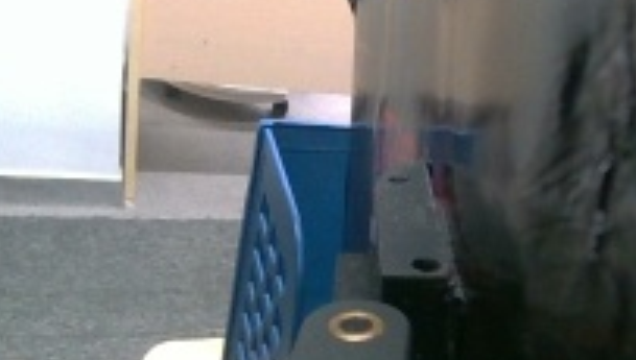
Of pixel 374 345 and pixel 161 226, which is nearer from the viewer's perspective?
pixel 374 345

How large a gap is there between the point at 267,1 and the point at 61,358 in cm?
82.0

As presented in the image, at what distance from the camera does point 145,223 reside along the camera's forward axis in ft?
5.322

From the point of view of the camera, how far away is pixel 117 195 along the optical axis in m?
1.658

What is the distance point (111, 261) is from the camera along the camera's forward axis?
59.03 inches

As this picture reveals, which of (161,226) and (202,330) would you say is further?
(161,226)

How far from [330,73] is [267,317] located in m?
1.385

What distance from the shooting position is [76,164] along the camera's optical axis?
159.9 cm

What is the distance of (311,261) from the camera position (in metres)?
0.322

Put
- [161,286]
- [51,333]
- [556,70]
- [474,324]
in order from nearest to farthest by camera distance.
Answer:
[556,70] → [474,324] → [51,333] → [161,286]

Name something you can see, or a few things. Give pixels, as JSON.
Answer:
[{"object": "blue file rack", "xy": [302, 226]}]

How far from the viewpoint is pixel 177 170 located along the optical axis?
1.836m

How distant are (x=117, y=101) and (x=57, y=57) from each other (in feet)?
0.493

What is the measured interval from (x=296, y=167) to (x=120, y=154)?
1.390 meters

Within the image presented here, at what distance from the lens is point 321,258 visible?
1.057 feet

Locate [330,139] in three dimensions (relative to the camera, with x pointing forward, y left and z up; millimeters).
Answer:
(294, -6, 17)

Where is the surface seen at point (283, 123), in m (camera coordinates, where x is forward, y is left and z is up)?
(0.285, 0.013, 0.023)

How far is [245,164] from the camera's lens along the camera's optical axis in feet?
6.319
